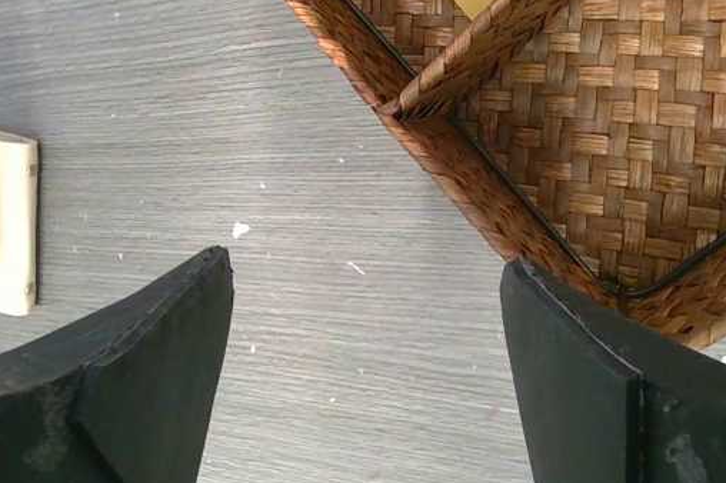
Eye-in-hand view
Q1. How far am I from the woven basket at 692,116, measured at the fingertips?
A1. ~6.0 in.

